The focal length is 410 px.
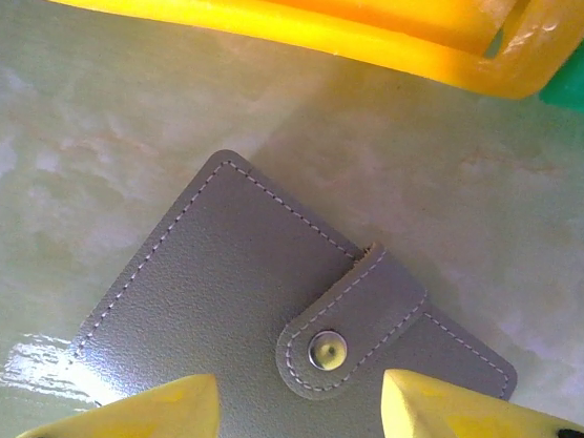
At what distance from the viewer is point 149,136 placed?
0.120 m

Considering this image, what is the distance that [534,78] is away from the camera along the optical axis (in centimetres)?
9.1

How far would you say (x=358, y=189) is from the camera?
0.124m

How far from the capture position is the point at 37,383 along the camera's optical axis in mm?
120

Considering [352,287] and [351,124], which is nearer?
[352,287]

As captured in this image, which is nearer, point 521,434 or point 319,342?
point 521,434

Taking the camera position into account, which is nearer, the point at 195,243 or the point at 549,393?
the point at 195,243

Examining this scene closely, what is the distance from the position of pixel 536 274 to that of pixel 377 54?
8.7cm

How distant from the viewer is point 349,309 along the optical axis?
10.1 centimetres

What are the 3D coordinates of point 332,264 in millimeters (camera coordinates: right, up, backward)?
(10, -12, -105)

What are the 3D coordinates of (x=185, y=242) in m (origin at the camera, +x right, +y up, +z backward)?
(-0.027, -0.006, -0.104)

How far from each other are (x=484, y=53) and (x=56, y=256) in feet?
0.409

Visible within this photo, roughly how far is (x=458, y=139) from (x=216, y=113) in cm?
7.3

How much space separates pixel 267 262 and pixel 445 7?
70 millimetres

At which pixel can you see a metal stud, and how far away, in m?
[327, 350], 0.100 m

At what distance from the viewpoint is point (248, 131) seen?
12.1 centimetres

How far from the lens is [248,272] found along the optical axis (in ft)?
0.341

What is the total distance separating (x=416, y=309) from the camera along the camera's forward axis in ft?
0.349

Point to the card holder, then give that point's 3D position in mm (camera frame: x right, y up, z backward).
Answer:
(217, 295), at (-19, -20, -104)
